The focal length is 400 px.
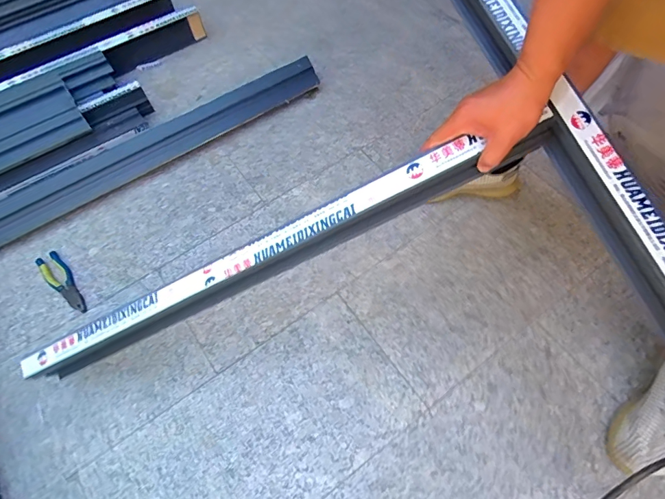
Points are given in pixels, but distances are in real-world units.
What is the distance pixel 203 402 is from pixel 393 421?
1.227 ft

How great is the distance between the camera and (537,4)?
0.43 m

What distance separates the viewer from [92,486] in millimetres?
733

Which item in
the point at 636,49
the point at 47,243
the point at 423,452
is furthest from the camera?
the point at 47,243

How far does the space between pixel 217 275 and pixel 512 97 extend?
48.1 centimetres

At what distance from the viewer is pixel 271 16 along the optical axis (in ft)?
4.82

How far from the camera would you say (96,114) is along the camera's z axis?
111.2cm

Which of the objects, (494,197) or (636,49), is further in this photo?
(494,197)

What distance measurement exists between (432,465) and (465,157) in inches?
21.27

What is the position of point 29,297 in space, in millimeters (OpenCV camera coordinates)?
(-716, 114, 940)

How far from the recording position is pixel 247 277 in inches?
25.44

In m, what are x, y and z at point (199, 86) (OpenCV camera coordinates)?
(-0.419, -0.514, 1.251)

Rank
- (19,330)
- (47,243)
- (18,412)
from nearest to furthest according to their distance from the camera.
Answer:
(18,412), (19,330), (47,243)

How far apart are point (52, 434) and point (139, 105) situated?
34.39 inches

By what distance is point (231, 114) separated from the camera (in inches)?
43.62

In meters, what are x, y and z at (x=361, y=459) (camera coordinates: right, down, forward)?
(0.053, 0.382, 0.725)

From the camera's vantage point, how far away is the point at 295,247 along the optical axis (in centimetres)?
60.4

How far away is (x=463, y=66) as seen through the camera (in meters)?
1.21

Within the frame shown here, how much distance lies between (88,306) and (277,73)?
784 millimetres

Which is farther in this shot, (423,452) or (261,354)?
(261,354)

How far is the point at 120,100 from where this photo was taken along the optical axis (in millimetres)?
1141

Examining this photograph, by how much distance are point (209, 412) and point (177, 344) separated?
0.535 feet

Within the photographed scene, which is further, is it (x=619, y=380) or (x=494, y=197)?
(x=494, y=197)
